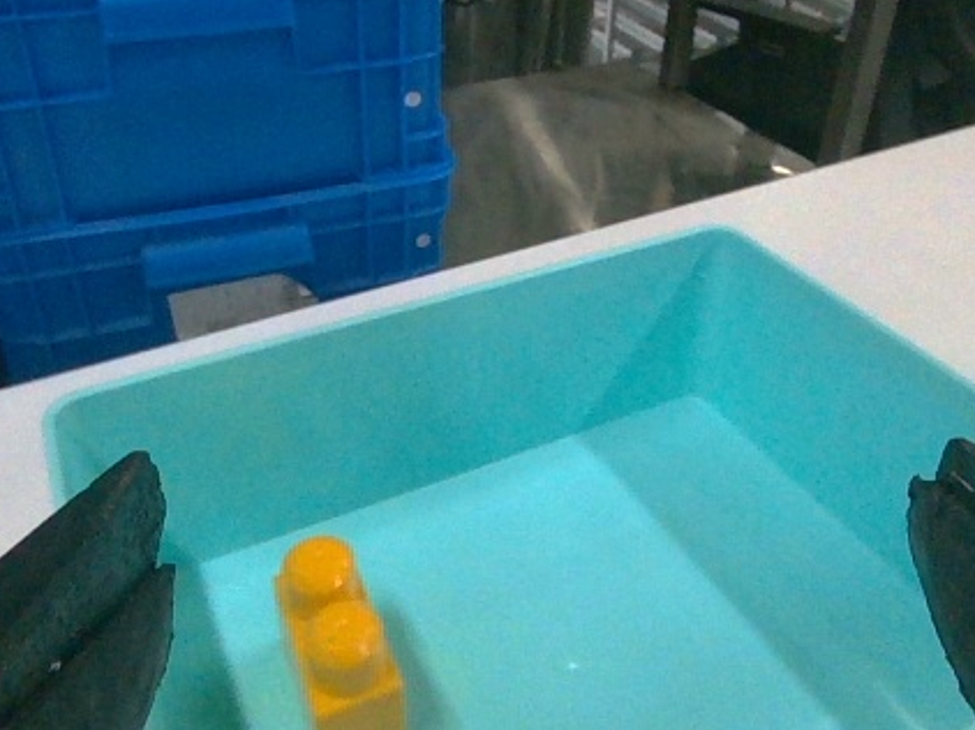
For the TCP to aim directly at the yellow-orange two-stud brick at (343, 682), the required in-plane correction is 4.8 cm left and 20.3 cm down.
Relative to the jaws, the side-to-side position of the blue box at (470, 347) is 0.6 cm left.
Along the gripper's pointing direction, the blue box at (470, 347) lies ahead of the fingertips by 26.3 cm.
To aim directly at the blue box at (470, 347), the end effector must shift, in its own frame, down.
